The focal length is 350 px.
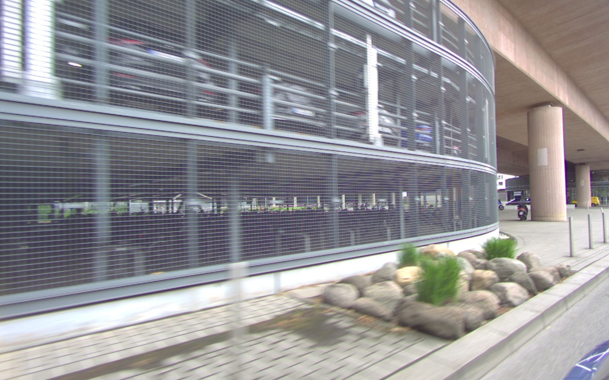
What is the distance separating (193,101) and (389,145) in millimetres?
4334

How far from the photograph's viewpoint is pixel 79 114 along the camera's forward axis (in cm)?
359

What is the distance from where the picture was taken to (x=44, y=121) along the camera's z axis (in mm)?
3379

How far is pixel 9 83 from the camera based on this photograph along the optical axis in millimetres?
3245

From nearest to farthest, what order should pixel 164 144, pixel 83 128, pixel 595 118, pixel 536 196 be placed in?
pixel 83 128
pixel 164 144
pixel 536 196
pixel 595 118

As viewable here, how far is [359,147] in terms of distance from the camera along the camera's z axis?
20.7ft

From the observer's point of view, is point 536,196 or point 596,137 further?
point 596,137

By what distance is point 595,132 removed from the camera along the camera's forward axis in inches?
1369

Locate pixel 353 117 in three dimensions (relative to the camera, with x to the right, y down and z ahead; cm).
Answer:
(94, -136, 671)

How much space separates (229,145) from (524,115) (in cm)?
2896

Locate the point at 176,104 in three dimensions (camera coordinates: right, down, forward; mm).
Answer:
(-1707, -1101, 4673)

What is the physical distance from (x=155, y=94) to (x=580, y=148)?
56.8 metres

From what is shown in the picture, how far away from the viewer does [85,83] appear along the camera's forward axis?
366 centimetres

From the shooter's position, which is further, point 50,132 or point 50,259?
point 50,259

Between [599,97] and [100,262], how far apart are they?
3979cm

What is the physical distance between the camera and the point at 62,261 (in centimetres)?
974

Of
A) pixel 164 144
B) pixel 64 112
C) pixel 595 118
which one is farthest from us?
pixel 595 118

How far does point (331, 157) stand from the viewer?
6.44 meters

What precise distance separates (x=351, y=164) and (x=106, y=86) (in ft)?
17.6

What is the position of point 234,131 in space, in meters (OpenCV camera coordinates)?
(-0.94, -0.76, 4.72)

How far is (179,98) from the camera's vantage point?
454cm

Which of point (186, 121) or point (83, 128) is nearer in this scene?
point (83, 128)

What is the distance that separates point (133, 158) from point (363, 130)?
4421mm
